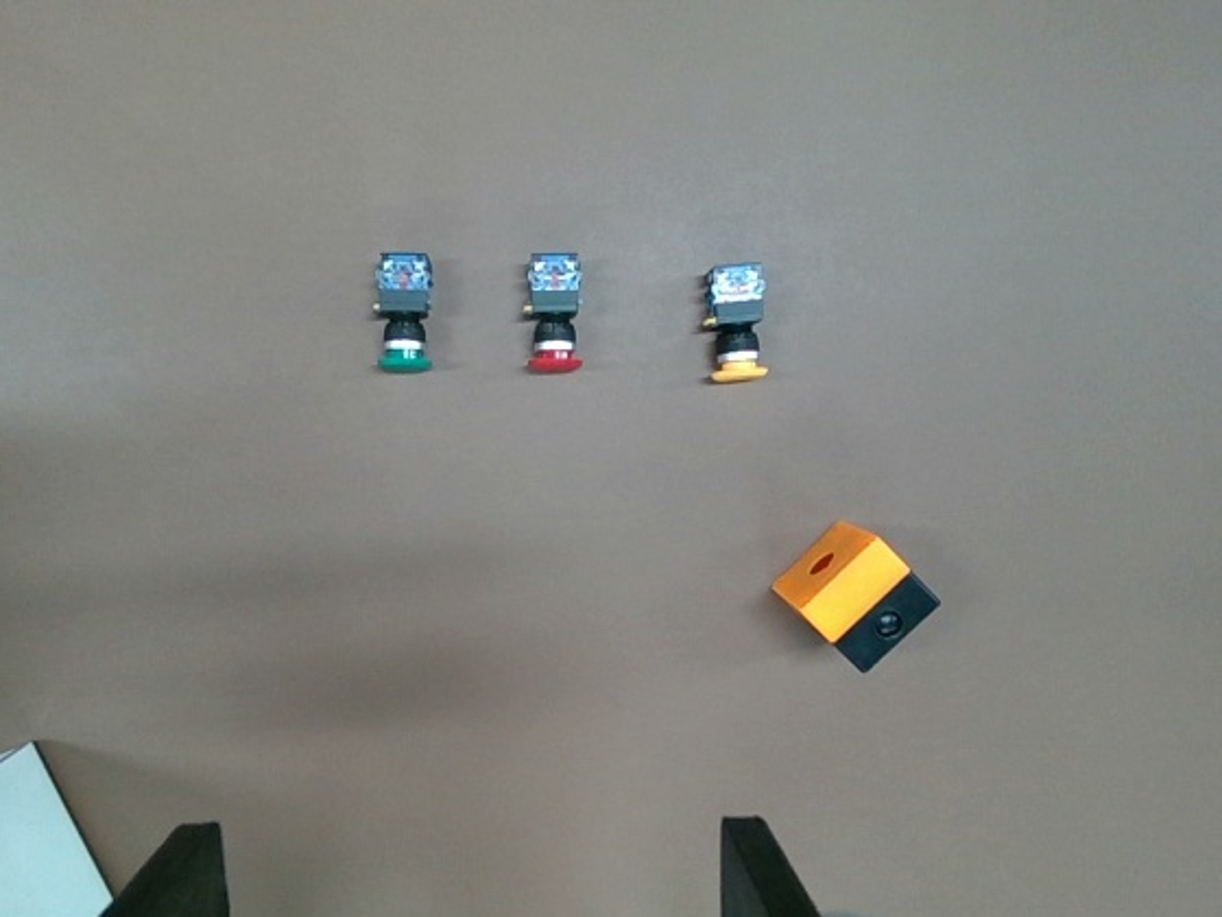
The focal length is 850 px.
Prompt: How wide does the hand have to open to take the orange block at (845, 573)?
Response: roughly 2.8 in

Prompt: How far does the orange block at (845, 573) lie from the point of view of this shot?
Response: roughly 22.0 in

